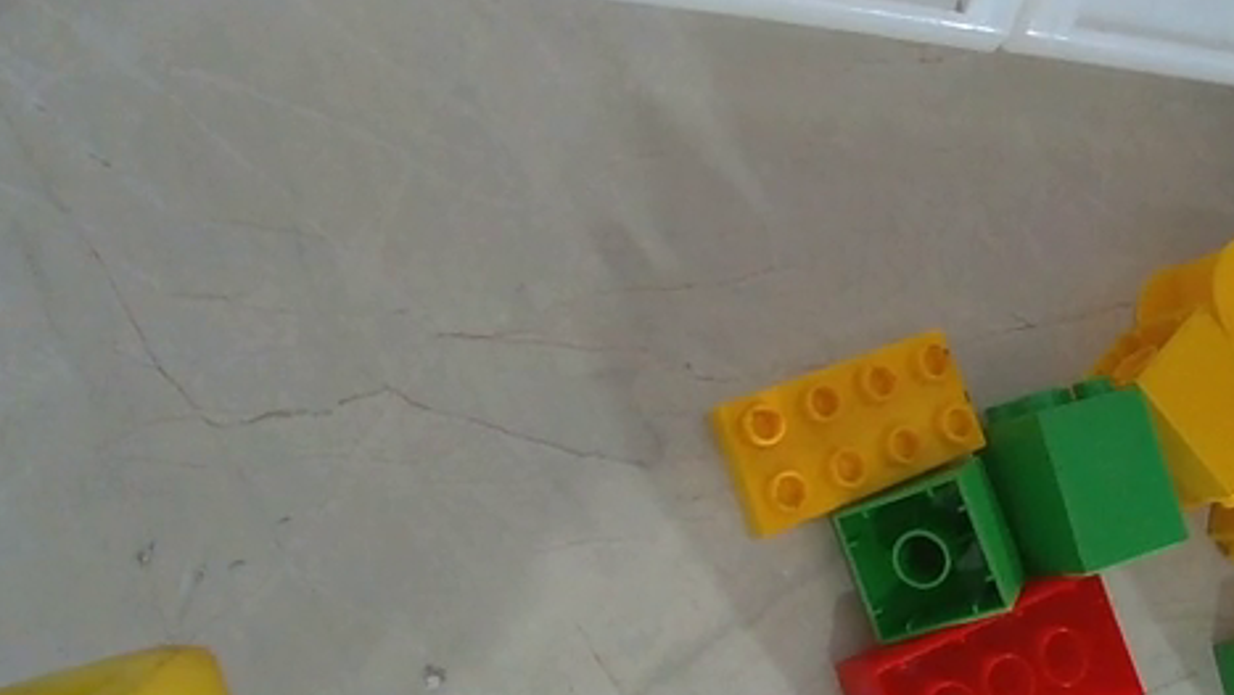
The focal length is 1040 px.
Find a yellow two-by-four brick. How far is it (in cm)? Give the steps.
Location: (846, 432)
Opposite edges: (825, 369), (871, 493)
Size in pixels = sqrt((871 - 825)^2 + (493 - 369)^2) = 132 px
Actual size: about 3.1 cm
Distance = focal length * actual size / size in pixels = 1040 * 3.1 / 132 = 24.4 cm
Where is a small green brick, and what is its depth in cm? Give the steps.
Location: (928, 545)
Opposite edges: (858, 582), (1006, 527)
Size in pixels = sqrt((1006 - 858)^2 + (582 - 527)^2) = 158 px
Actual size: about 3.7 cm
Distance = focal length * actual size / size in pixels = 1040 * 3.7 / 158 = 24.4 cm
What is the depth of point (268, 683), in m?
0.201
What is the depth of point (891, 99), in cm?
28.7
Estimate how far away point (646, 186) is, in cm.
25.5
